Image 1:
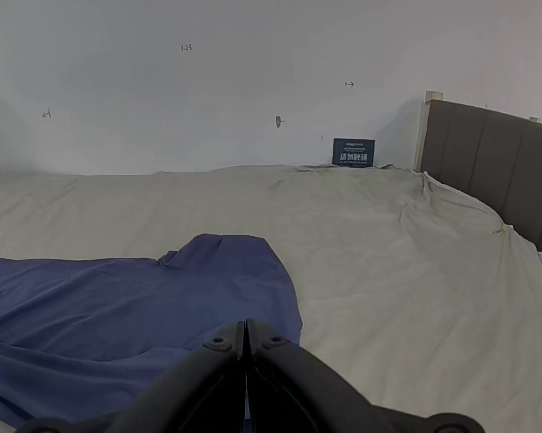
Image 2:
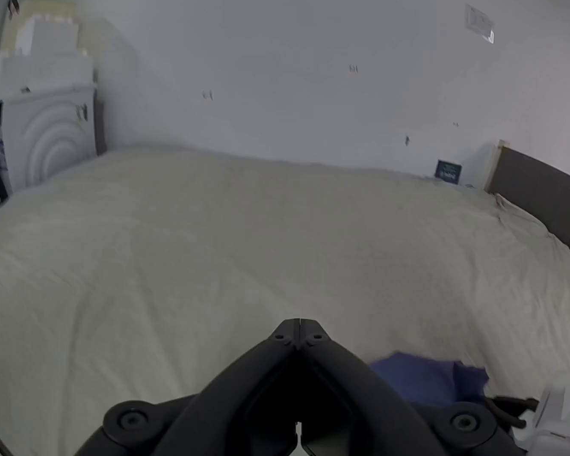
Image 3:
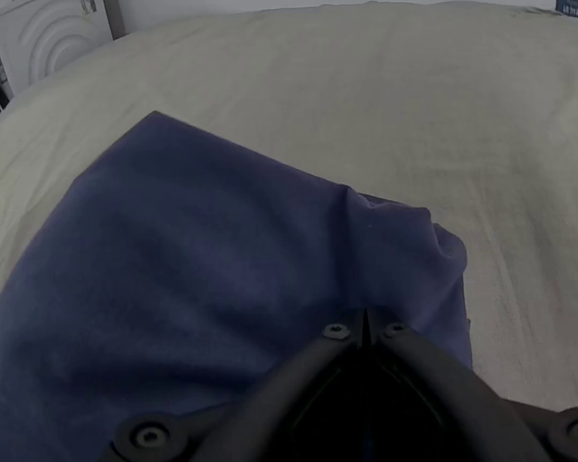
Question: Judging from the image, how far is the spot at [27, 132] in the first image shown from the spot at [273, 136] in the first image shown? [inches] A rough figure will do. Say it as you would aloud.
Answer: forty-three inches

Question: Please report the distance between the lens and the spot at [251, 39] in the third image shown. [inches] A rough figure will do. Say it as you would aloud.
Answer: nineteen inches

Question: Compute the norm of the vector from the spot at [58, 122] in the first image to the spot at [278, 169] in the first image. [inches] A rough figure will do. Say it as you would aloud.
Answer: thirty-seven inches

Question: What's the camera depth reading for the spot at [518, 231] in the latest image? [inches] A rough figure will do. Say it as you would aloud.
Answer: five inches

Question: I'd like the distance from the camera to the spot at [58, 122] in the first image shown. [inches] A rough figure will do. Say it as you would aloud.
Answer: thirty-seven inches

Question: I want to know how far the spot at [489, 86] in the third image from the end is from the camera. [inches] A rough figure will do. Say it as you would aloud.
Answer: forty inches

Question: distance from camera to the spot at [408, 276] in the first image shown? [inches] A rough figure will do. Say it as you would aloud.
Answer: nineteen inches

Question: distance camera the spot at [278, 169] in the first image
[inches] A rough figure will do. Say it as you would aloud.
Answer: forty inches

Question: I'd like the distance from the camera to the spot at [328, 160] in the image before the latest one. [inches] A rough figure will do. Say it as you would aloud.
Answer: forty-four inches

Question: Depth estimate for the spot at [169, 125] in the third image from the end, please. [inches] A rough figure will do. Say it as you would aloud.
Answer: thirty-nine inches

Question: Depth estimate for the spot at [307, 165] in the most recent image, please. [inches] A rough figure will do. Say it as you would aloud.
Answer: eight inches

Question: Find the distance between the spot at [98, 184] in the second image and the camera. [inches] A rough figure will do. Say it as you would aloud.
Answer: twenty-three inches

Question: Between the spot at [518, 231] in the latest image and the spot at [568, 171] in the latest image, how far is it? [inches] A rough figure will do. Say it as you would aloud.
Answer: three inches

